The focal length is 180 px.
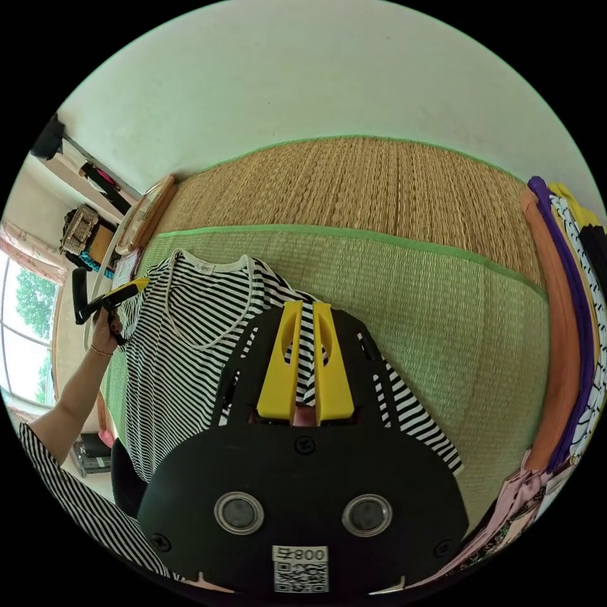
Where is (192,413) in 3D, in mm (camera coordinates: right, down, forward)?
(-214, 198, 255)

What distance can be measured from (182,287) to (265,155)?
0.411 metres

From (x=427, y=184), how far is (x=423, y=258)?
0.524 ft

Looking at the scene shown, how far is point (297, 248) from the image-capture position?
26.4 cm

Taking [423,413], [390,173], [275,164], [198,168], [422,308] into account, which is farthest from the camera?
[198,168]

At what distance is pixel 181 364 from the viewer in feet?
0.948

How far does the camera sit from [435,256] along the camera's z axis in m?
0.194

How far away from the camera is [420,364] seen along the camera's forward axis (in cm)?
17.4

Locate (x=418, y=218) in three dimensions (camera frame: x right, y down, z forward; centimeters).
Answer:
(17.0, -13.5, 21.5)

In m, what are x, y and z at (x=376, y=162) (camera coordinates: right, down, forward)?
(0.137, -0.284, 0.259)

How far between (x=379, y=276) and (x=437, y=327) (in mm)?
97

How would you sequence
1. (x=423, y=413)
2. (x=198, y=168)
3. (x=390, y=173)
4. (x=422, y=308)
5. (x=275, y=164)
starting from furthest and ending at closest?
(x=198, y=168) → (x=275, y=164) → (x=390, y=173) → (x=422, y=308) → (x=423, y=413)

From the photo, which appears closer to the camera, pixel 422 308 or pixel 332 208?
pixel 422 308

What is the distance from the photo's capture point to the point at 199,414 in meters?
0.250

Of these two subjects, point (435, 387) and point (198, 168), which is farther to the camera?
point (198, 168)

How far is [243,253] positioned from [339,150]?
31.2 centimetres

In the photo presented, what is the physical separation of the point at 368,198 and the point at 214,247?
1.034 ft

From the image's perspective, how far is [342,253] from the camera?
0.783ft

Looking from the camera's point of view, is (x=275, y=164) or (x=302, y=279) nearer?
(x=302, y=279)

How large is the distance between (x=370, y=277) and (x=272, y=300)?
13.5 cm

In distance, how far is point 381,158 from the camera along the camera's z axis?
258 millimetres

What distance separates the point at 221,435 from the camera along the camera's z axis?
0.147 ft

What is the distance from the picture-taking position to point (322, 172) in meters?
0.289
